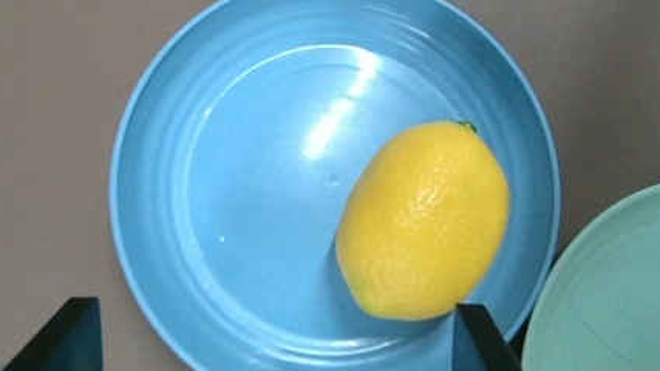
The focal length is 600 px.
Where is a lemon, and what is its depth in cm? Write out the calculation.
Pixel: (425, 215)
Endpoints: (392, 318), (457, 123)
Span in the image = √((457 − 392)² + (318 − 123)²) = 206 px
Physical span ≈ 8.1 cm
Distance from the camera = focal length × physical span / span in the image = 600 × 8.1 / 206 = 23.6 cm
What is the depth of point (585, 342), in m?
0.266
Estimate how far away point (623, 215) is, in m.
0.266
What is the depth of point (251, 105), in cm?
29.1
